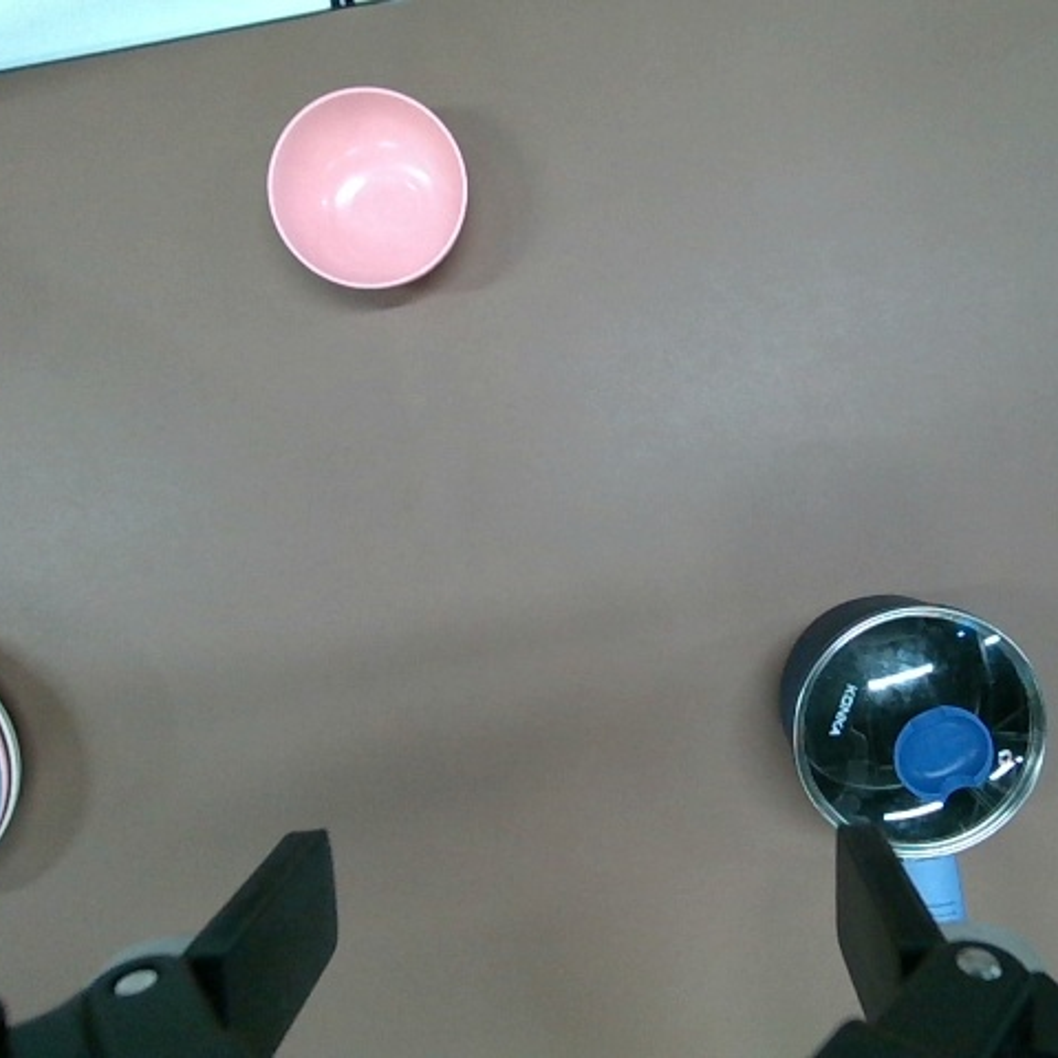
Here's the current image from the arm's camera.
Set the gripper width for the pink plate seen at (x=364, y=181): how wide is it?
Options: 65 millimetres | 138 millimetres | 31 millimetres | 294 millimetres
138 millimetres
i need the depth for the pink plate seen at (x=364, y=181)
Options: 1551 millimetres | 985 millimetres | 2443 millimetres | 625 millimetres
625 millimetres
